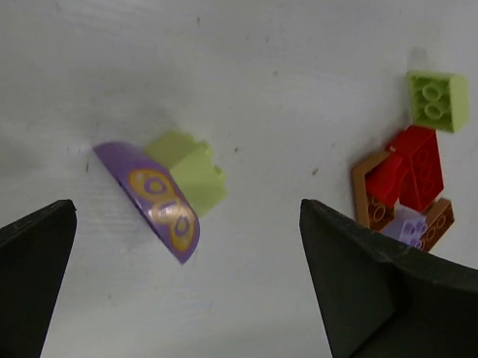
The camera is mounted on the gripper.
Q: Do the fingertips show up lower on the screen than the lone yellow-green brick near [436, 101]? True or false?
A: True.
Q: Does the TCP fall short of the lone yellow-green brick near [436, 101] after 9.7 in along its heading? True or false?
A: false
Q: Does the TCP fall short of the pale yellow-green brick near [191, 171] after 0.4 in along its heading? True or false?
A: true
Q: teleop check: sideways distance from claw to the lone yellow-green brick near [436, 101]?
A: The lateral offset of the lone yellow-green brick near [436, 101] from the gripper fingertips is 0.176 m to the right.
